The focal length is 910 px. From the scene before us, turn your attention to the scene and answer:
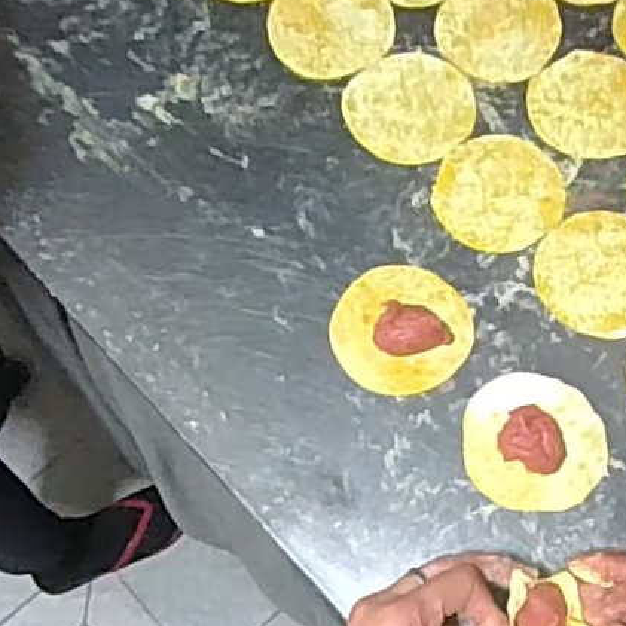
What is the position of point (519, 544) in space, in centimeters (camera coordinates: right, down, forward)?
(11.6, 13.0, 49.3)

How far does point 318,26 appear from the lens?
25.62 inches

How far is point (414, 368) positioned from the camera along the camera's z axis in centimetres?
54.0

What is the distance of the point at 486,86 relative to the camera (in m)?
0.63

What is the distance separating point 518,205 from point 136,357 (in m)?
0.26

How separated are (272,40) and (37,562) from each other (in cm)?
77.5

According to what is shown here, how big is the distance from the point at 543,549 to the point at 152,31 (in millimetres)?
428

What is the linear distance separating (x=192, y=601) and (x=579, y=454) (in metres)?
0.90

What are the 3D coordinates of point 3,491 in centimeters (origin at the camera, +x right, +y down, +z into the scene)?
(-35.3, 20.8, 106.3)

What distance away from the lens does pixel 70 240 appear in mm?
590

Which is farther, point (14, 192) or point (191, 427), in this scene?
point (14, 192)

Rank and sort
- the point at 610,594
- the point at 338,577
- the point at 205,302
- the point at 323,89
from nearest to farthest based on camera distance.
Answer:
1. the point at 610,594
2. the point at 338,577
3. the point at 205,302
4. the point at 323,89

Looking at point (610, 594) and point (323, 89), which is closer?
point (610, 594)

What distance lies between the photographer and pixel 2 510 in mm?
1075

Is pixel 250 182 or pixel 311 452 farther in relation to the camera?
pixel 250 182

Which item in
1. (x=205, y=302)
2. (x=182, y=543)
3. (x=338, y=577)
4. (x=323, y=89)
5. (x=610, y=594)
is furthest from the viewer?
(x=182, y=543)

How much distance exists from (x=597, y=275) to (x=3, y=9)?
0.43m

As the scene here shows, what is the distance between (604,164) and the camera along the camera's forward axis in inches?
23.51

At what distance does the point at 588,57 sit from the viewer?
627 mm

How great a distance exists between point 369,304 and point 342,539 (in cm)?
14.6

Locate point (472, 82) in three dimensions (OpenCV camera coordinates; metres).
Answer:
(0.107, -0.150, 0.627)

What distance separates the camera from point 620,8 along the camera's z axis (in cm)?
64.6

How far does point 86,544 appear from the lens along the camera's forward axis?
1.20 metres
